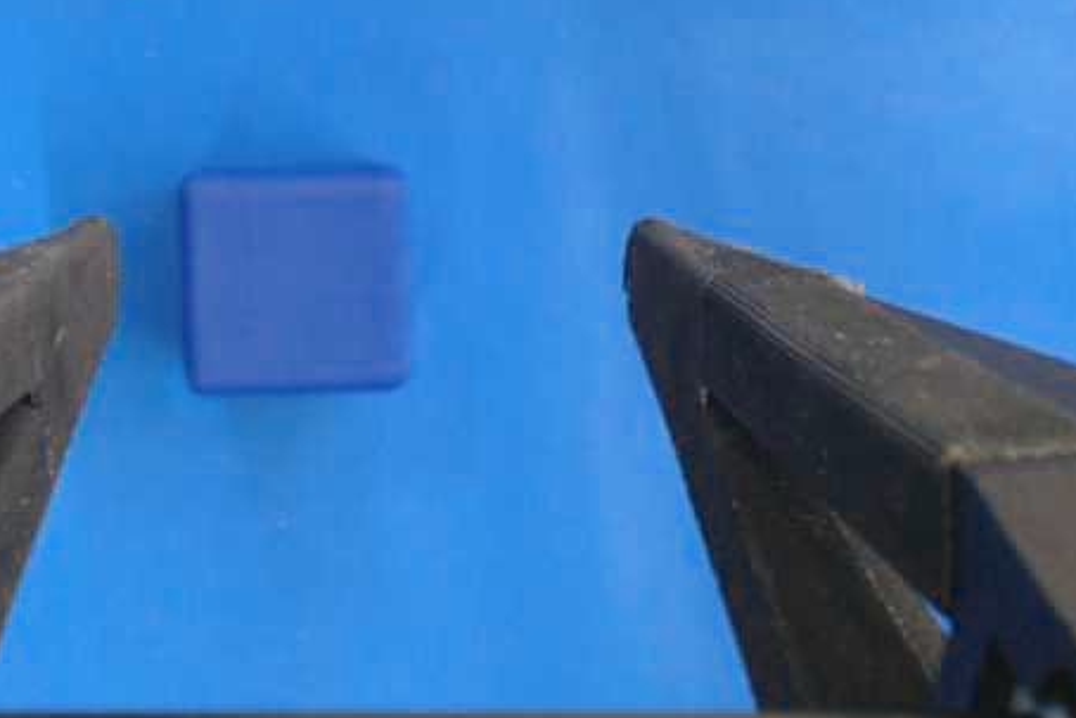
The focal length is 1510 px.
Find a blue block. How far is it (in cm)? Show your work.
Position in the image: (295, 276)
Opposite edges: (184, 281), (409, 275)
Size in the image = sqrt((409 - 184)^2 + (281 - 275)^2) = 225 px
Physical size: about 4.0 cm
Distance from the camera = focal length * physical size / size in the image = 1510 * 4.0 / 225 = 26.8 cm
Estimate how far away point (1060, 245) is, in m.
0.312
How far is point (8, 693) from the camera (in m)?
0.306
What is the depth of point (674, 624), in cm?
31.3
